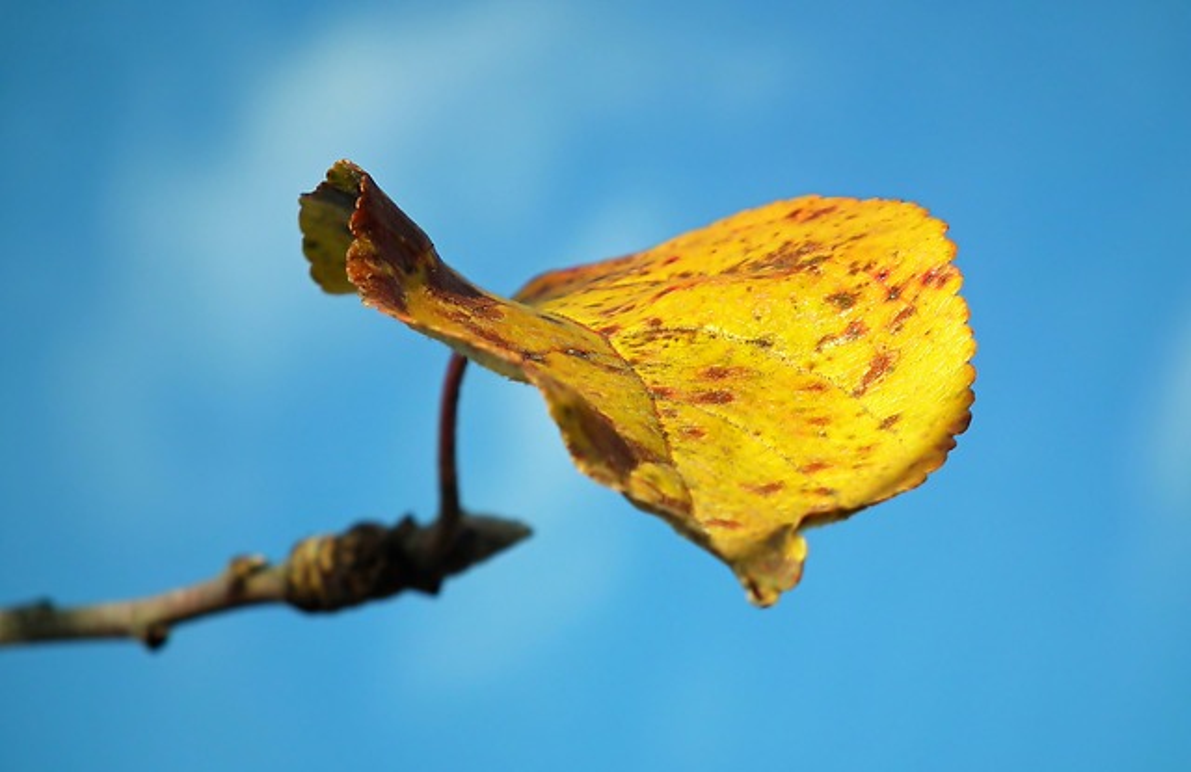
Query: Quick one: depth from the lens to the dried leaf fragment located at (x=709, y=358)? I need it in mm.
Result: Approximately 146 mm.
